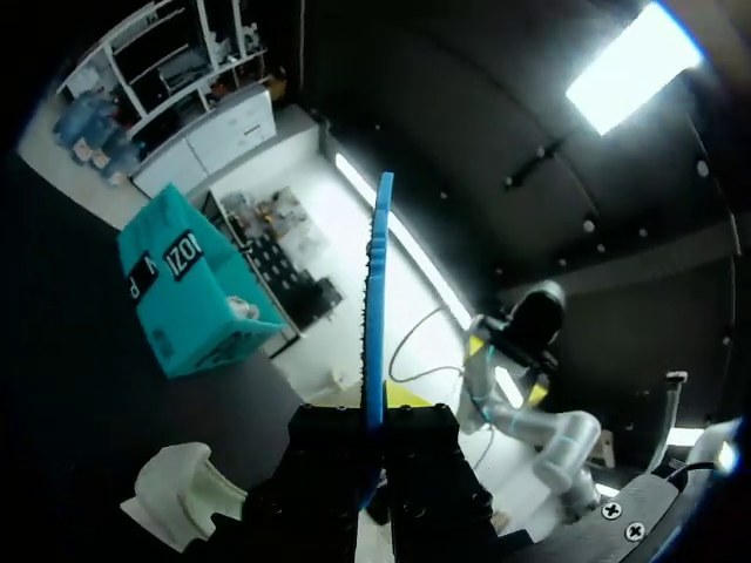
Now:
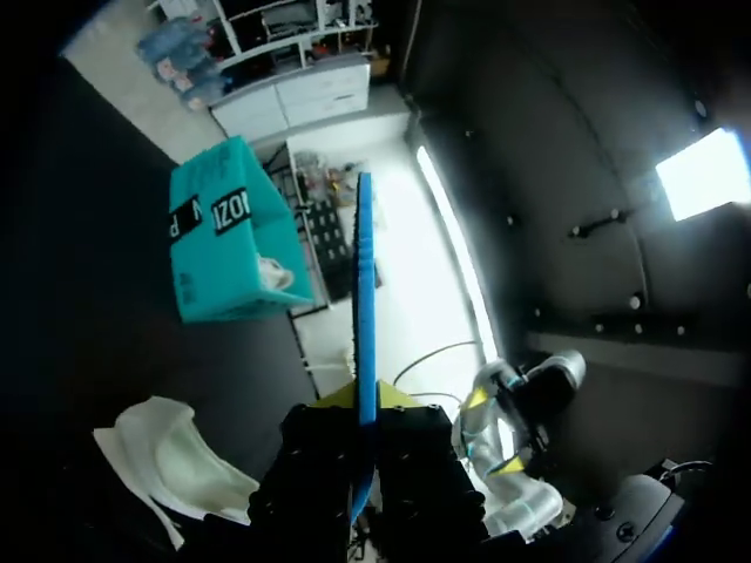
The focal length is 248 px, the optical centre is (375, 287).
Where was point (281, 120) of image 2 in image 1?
[199, 170]
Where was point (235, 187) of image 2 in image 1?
[180, 231]
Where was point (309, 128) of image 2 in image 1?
[227, 170]
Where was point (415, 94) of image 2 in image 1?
[318, 106]
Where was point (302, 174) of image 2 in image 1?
[233, 217]
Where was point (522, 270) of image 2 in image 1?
[470, 236]
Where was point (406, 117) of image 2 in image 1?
[316, 131]
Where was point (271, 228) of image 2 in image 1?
[224, 268]
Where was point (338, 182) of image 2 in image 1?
[269, 214]
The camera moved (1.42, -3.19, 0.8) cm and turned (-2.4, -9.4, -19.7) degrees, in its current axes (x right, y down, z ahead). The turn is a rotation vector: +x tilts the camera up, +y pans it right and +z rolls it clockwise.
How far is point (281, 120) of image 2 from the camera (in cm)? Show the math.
Same point in image 1: (199, 170)
Lens distortion: too large to triangulate
Depth ≈ 247.6 cm
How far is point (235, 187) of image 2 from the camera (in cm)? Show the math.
Same point in image 1: (180, 231)
Lens distortion: too large to triangulate
Depth ≈ 30.8 cm
